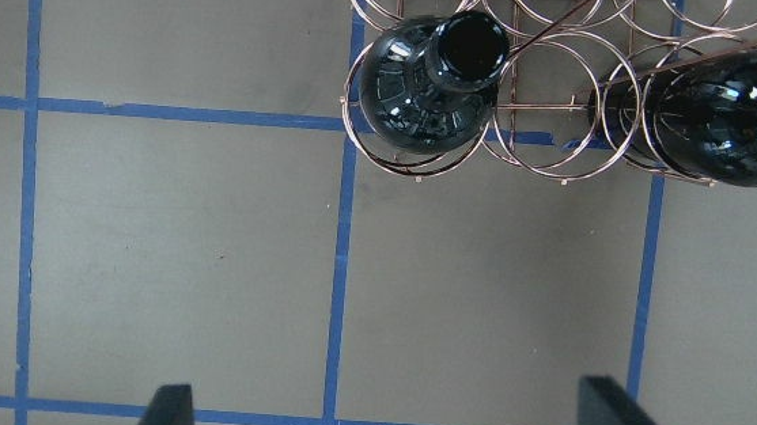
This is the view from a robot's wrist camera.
<question>Say whether the arm needs to shift left or right to align with the basket at pixel (x=549, y=14).</question>
<answer>Horizontally, the basket at pixel (x=549, y=14) is offset from the gripper to the right.</answer>
<question>In the gripper's frame of reference, is the basket at pixel (x=549, y=14) up or down from the jaws' axis, and how much? No need to be exact.</question>
<answer>Looking through the wrist camera, the vertical separation between the gripper's forward line and the basket at pixel (x=549, y=14) is 0.14 m up.</answer>
<question>Please tell me the depth of the basket at pixel (x=549, y=14) as seen from the camera. No need to be exact.</question>
<answer>In this image, the depth of the basket at pixel (x=549, y=14) is roughly 0.47 m.</answer>
